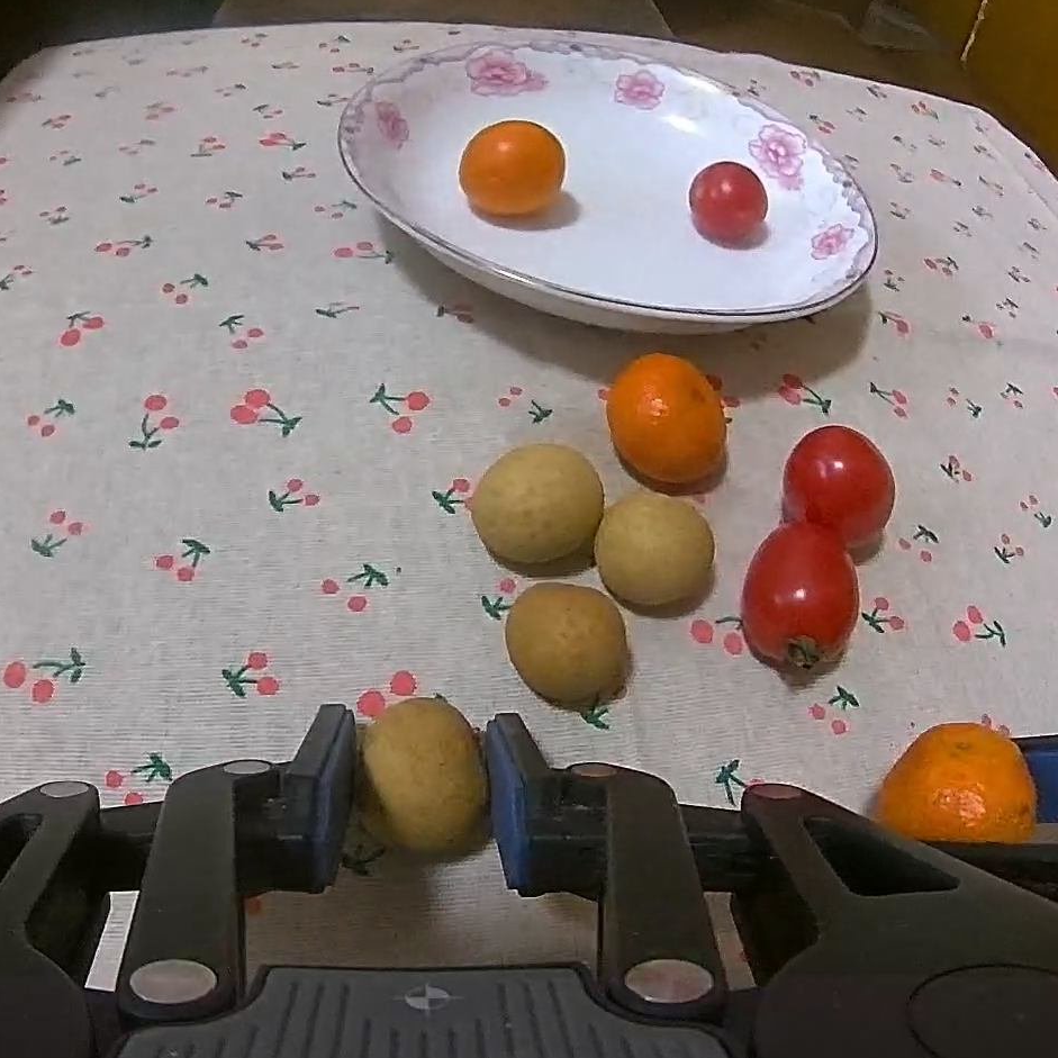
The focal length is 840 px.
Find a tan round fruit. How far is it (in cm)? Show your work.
Position in the image: (656, 543)
Endpoints: (642, 606), (664, 495)
Size in the image = √((664 − 642)² + (606 − 495)²) = 113 px
Real size ≈ 2.6 cm
Depth = focal length × real size ÷ size in the image = 840 × 2.6 ÷ 113 = 19.3 cm
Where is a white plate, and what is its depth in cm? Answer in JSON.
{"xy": [618, 254], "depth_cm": 26.4}
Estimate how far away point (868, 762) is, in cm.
17.6
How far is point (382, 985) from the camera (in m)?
0.06
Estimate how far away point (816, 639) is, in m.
0.17
